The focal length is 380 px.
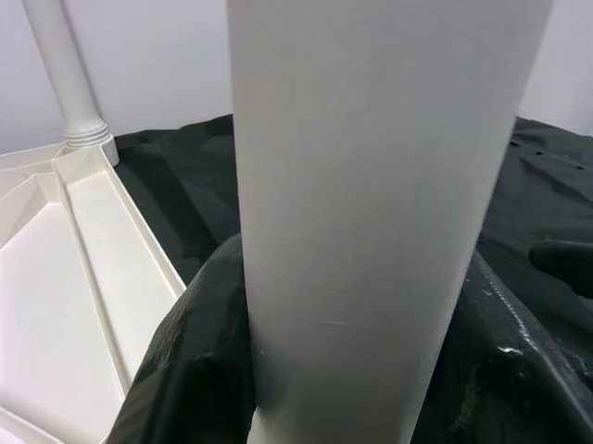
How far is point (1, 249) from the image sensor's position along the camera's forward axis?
0.999 ft

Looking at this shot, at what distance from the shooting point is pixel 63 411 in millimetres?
189

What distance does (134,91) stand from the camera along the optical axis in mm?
481

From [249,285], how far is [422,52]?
42mm

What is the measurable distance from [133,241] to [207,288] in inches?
10.99

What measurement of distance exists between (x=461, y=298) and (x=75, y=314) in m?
0.251

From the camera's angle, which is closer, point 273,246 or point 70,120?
point 273,246

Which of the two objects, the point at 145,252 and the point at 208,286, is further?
the point at 145,252

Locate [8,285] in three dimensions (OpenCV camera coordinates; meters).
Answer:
(-0.206, 0.045, 0.265)

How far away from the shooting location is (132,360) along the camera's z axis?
21.4cm

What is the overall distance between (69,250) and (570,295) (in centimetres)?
37.9

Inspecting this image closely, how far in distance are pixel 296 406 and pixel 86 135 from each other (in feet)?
1.468

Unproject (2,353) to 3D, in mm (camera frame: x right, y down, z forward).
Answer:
(-170, 76, 215)

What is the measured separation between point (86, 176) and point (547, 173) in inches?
21.53

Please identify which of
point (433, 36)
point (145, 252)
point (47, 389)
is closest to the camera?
point (433, 36)

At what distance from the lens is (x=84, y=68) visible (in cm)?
44.5

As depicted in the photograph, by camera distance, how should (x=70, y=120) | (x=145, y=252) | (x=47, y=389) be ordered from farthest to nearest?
(x=70, y=120), (x=145, y=252), (x=47, y=389)

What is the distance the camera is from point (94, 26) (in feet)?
1.422

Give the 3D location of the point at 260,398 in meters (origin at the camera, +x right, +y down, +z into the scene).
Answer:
(-0.007, 0.032, 0.067)

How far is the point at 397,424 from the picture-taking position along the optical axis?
0.211 feet

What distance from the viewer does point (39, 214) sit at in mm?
353

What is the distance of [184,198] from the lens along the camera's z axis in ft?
1.230
